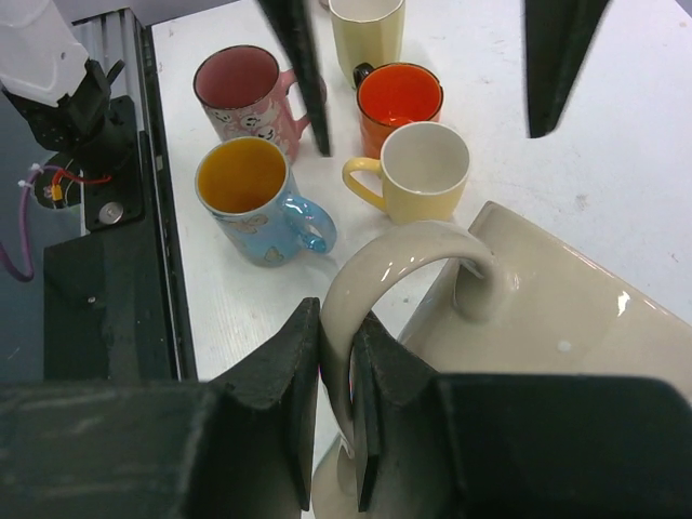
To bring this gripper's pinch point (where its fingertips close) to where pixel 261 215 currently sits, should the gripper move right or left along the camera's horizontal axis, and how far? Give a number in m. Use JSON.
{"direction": "left", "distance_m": 0.067}

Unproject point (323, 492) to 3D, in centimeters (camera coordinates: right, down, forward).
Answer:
(-0.8, 9.1, 16.4)

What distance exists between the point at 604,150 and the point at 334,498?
48.7 cm

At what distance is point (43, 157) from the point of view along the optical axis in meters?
0.556

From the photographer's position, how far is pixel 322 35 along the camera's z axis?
596mm

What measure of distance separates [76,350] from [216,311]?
0.152 meters

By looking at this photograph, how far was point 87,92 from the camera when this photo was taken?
42.7 centimetres

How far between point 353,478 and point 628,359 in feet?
0.329

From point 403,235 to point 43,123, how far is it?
1.522 feet

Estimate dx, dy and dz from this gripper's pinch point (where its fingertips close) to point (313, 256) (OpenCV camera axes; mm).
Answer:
(-30, -20, 310)

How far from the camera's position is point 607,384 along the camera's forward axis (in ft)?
0.114

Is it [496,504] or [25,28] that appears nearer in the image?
[496,504]

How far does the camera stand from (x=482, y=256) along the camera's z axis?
0.117 metres

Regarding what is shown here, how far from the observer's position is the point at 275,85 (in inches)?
16.13

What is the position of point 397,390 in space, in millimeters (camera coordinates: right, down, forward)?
(9, 23, 74)

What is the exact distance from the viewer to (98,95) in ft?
1.451

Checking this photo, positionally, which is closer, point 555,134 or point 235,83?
point 235,83

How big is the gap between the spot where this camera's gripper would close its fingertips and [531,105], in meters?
0.102

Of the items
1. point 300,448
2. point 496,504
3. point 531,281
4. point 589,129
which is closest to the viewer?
point 496,504

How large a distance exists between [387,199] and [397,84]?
0.144 m

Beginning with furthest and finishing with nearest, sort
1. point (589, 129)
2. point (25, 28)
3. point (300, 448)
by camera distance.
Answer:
point (589, 129) > point (25, 28) > point (300, 448)

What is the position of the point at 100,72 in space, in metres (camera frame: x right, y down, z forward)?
(-0.252, -0.192, 0.436)

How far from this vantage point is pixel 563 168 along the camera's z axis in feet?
1.558

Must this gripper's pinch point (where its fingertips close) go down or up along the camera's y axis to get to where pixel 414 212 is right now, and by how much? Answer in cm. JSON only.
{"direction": "up", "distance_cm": 6.1}

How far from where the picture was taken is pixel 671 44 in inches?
20.85

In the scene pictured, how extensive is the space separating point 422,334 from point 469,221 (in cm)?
34.1

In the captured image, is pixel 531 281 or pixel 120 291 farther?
pixel 120 291
